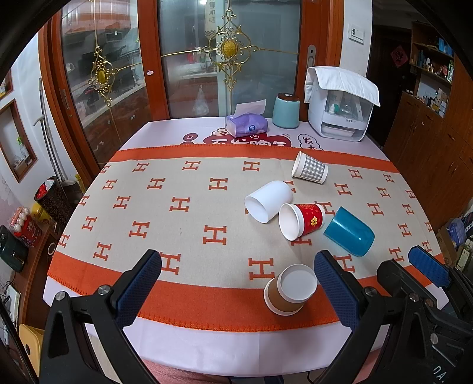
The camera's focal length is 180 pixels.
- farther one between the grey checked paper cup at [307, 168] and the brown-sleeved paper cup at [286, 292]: the grey checked paper cup
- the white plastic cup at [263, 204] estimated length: 0.100 metres
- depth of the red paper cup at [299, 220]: 0.301 metres
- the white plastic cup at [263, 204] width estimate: 0.060 metres
